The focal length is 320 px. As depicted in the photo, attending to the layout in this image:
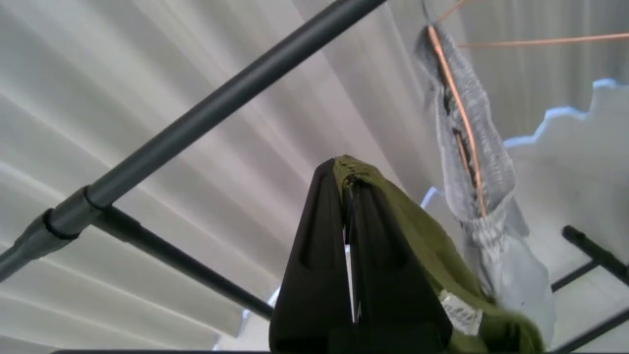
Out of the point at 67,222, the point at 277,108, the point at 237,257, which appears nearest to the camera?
the point at 67,222

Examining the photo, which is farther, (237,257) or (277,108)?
(237,257)

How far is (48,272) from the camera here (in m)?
0.97

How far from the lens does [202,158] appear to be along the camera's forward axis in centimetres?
96.5

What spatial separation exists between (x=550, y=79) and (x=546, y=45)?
0.508ft

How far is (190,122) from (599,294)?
121.8 centimetres

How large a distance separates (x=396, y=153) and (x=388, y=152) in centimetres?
3.4

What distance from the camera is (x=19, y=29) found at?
2.086 feet

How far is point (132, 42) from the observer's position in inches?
27.81

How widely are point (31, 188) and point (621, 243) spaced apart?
1.68m

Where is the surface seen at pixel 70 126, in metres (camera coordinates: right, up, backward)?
(-0.570, 0.125, -0.747)

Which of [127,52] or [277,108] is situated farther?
[277,108]

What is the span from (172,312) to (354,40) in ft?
3.90

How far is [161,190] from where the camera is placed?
970 millimetres

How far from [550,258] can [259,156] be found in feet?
3.29

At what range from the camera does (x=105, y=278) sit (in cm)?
105.4

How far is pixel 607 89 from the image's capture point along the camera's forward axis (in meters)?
1.29

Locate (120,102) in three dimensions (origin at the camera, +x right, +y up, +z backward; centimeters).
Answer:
(-46.5, 18.6, -77.0)

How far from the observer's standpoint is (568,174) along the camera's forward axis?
45.92 inches

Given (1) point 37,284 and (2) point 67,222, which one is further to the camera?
(1) point 37,284

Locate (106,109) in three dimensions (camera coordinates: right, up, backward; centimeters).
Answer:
(-49.5, 16.8, -76.5)

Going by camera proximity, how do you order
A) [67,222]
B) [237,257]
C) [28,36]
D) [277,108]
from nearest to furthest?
1. [67,222]
2. [28,36]
3. [277,108]
4. [237,257]

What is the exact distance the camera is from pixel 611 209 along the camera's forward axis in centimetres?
102.9
